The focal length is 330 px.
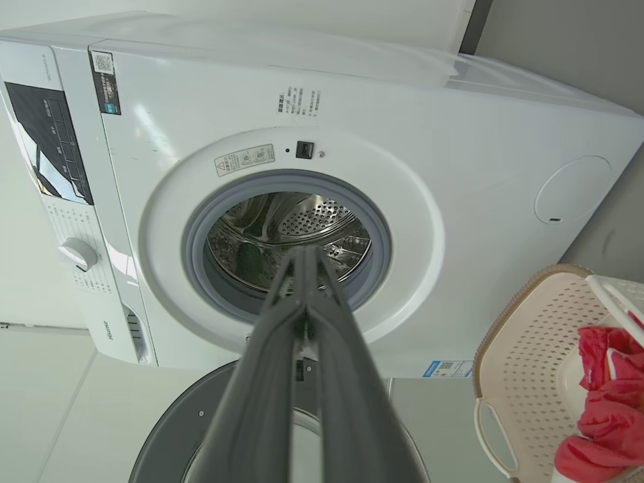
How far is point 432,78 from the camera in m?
0.43

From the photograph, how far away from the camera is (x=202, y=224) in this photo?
1.601 feet

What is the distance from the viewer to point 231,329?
650 millimetres

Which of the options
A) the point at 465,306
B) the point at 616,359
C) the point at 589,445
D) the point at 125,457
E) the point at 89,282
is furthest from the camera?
the point at 125,457

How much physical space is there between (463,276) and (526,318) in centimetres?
11.0

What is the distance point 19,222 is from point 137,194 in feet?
3.85

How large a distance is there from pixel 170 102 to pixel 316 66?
0.572 feet

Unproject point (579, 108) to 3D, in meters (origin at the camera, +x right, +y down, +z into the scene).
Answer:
(0.320, -0.166, 0.422)

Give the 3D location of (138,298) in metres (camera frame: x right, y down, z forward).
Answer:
(-0.322, 0.100, 0.560)

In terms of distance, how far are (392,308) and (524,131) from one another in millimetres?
363

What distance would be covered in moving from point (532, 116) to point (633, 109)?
0.732 feet

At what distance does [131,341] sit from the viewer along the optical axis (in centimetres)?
62.9

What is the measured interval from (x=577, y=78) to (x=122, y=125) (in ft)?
2.44

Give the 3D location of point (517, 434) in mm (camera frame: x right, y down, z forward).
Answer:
(304, 301, 526)

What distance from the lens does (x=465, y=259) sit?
1.817 feet

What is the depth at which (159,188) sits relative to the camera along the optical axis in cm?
43.9

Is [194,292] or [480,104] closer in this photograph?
[480,104]

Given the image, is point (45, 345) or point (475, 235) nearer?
point (475, 235)

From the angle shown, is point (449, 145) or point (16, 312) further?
point (16, 312)

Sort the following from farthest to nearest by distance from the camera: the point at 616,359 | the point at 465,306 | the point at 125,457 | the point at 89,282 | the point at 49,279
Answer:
the point at 49,279 → the point at 125,457 → the point at 465,306 → the point at 89,282 → the point at 616,359

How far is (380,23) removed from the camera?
0.85m

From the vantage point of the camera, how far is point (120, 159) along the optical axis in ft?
1.33

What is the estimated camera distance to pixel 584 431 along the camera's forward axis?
0.38 metres
